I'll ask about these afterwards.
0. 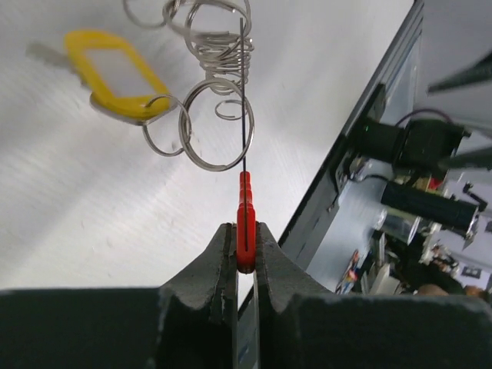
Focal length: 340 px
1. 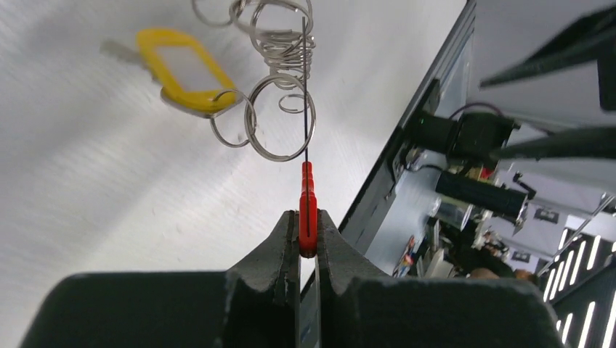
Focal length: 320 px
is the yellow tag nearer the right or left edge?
left

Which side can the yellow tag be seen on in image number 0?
left

